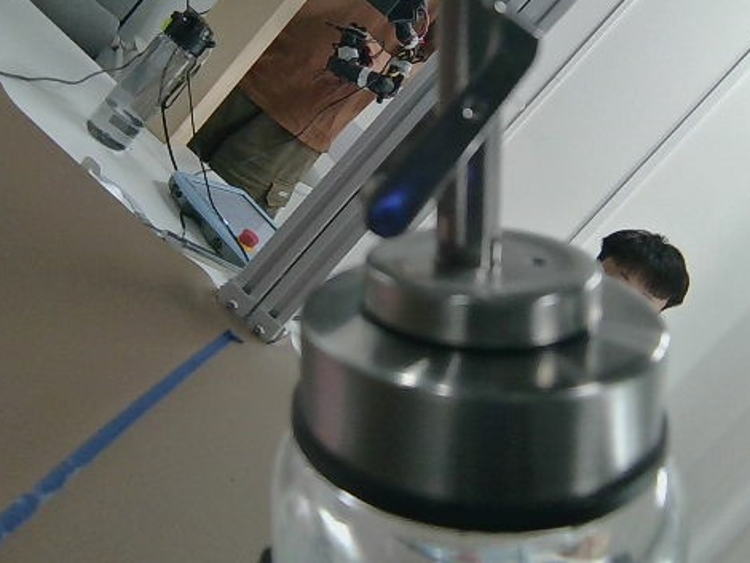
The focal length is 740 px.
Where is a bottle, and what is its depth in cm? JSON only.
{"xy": [146, 88], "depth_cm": 109.4}
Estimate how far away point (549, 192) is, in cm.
255.1
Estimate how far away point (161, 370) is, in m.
0.515
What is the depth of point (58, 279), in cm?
51.5
